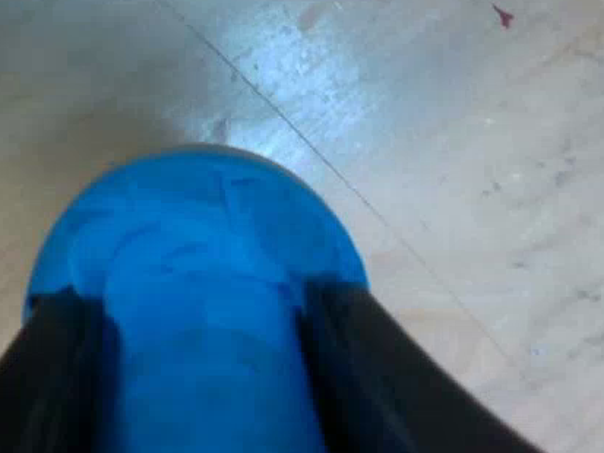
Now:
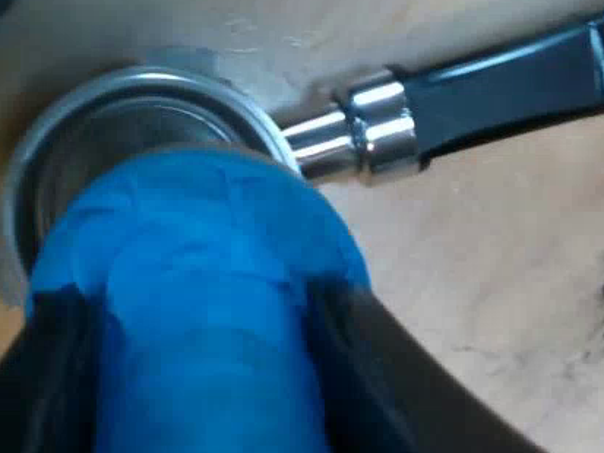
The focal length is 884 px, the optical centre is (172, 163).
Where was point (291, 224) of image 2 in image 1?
moved
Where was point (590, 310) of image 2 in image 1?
out of view
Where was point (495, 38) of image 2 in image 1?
out of view
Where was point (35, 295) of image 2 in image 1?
on the gripper
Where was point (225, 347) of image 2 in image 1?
moved
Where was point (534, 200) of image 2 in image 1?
out of view
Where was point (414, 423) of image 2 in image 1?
on the gripper
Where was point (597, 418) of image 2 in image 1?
out of view
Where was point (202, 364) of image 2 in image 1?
moved
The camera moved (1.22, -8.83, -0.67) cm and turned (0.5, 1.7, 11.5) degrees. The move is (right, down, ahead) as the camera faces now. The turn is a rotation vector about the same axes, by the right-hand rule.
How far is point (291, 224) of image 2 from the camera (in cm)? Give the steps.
In image 1: it moved, so can't triangulate
Depth by eye ~ 12.2 cm
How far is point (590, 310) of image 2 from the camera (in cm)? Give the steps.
In image 1: out of view, so can't triangulate
Depth by eye ~ 22.5 cm
